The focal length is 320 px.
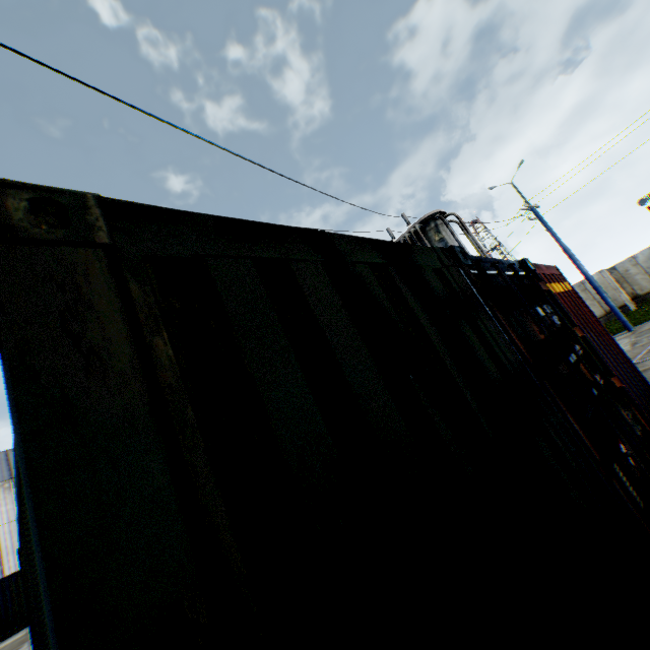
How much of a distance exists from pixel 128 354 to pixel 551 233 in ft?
69.6

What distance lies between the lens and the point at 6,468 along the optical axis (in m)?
34.3

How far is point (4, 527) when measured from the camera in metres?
29.1

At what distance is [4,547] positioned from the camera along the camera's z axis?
2823 centimetres

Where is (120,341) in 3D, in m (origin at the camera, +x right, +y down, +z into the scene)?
(-0.47, 0.04, 0.75)

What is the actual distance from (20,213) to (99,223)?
0.50ft

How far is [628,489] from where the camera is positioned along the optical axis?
2357mm

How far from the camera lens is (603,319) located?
23281 mm

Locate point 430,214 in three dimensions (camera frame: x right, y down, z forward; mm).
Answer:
(3189, -3343, 9859)

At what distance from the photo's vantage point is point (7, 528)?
2912 centimetres

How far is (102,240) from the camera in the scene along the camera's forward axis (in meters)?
0.85

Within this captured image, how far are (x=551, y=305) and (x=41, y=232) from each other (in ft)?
15.5

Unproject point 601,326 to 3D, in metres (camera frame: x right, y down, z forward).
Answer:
(4.99, 0.03, 5.86)

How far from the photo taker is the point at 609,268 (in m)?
25.2

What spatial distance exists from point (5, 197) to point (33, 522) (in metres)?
0.71

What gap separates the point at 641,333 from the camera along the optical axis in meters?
13.5
